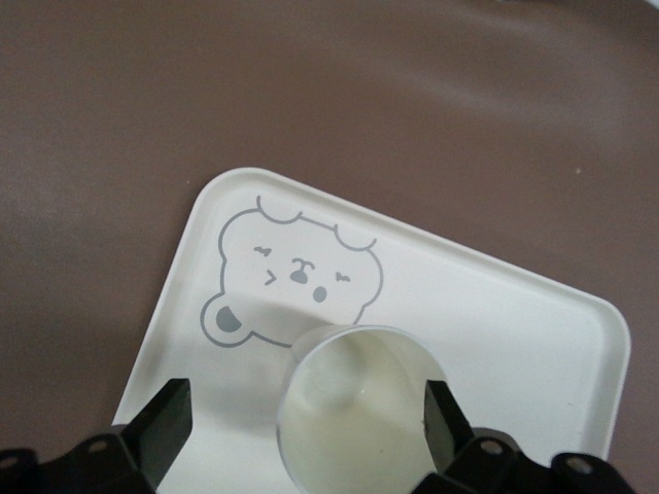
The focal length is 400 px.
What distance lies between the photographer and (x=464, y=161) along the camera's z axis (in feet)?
0.899

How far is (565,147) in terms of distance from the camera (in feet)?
0.961

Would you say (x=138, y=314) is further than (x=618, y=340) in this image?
No

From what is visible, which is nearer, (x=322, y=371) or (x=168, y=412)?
(x=168, y=412)

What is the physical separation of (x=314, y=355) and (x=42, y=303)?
151 millimetres

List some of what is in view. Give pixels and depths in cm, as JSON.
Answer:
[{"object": "cup", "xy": [355, 412], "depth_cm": 23.2}]

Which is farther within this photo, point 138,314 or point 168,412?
point 138,314

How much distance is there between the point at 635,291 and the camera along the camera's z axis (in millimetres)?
300

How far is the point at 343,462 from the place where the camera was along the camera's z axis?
195mm

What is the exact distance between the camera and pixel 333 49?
0.258 m

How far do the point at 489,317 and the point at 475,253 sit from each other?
4.6 centimetres

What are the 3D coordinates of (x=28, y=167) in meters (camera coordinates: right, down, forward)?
(-0.166, -0.046, 0.216)

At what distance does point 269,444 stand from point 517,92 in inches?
11.41

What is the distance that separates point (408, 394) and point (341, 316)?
0.199 feet

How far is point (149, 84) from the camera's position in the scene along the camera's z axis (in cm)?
23.2

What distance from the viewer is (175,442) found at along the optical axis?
13.6 centimetres

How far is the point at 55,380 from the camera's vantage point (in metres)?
0.213

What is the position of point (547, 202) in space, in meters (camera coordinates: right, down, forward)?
(0.155, -0.036, 0.287)
